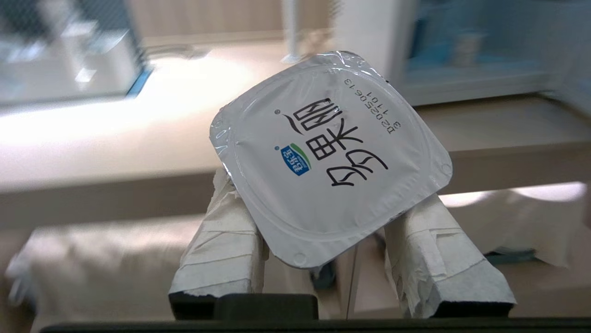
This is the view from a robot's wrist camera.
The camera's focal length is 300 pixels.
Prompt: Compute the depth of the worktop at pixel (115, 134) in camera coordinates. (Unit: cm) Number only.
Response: 52.8

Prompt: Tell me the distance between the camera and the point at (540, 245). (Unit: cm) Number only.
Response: 79.7

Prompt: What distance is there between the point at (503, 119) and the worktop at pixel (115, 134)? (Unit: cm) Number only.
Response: 69.0

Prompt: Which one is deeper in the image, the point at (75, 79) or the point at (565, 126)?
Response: point at (75, 79)

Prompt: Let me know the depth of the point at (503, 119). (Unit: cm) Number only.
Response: 52.9

